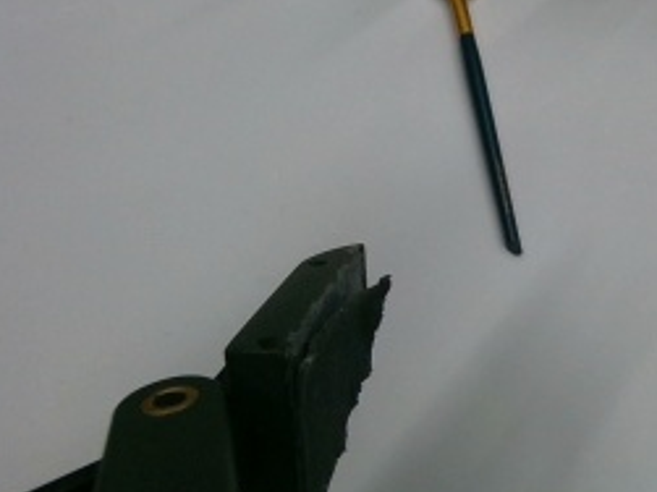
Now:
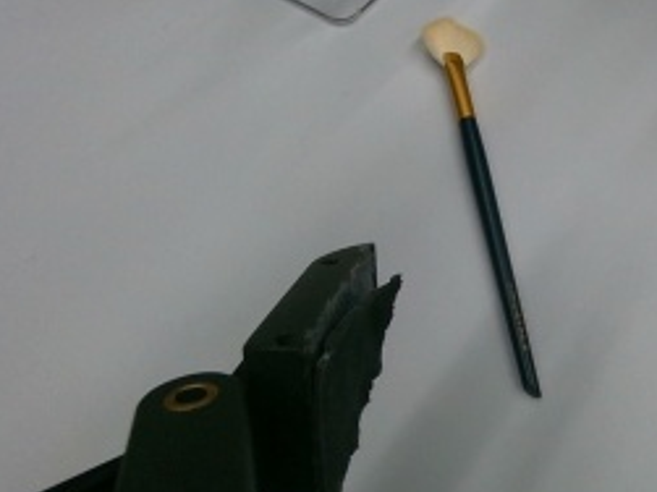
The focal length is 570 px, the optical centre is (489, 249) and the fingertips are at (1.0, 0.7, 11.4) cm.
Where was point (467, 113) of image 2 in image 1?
[466, 30]
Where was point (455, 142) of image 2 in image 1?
[456, 58]
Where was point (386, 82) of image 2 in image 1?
[393, 7]
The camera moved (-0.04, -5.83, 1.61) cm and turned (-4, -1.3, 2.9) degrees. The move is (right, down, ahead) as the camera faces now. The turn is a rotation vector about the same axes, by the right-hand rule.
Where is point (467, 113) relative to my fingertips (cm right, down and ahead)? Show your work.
In image 1: (466, 30)
Lens distortion: small
With the camera's turn undone = (466, 30) rotated by (4, 1.3, -2.9) degrees = (466, -16)
Shift in y = -16 - 113 = -129 px
Pixels from centre = -16 - 249 = -265 px
Depth = (focal length · move down - pixels from centre · move ahead) / shift = (570 · (-5.83) - (-265) · 1.61) / (-129) = (-3323.1 - (-426.65)) / (-129) = -2896.45 / (-129) = 22.5 cm
Right of the camera = (x - centre x) · depth / focal length = (467 - 489) · 22.5 / 570 = -0.9 cm
Down from the camera = (y - centre y) · depth / focal length = (113 - 249) · 22.5 / 570 = -5.4 cm
Offset = (right, down, depth) - fingertips = (-0.9, -5.4, 22.5) - (1.0, 0.7, 11.4) = (-1.9, -6.1, 11.1) cm
Would the fingertips close on that exact spot? no
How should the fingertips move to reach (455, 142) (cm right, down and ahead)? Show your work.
In image 1: (456, 58)
Lens distortion: small
With the camera's turn undone = (456, 58) rotated by (4, 1.3, -2.9) degrees = (457, 15)
Shift in y = 15 - 142 = -127 px
Pixels from centre = 15 - 249 = -234 px
Depth = (focal length · move down - pixels from centre · move ahead) / shift = (570 · (-5.83) - (-234) · 1.61) / (-127) = (-3323.1 - (-376.74)) / (-127) = -2946.36 / (-127) = 23.2 cm
Right of the camera = (x - centre x) · depth / focal length = (455 - 489) · 23.2 / 570 = -1.4 cm
Down from the camera = (y - centre y) · depth / focal length = (142 - 249) · 23.2 / 570 = -4.4 cm
Offset = (right, down, depth) - fingertips = (-1.4, -4.4, 23.2) - (1.0, 0.7, 11.4) = (-2.4, -5.1, 11.8) cm
Would the fingertips close on that exact spot? no
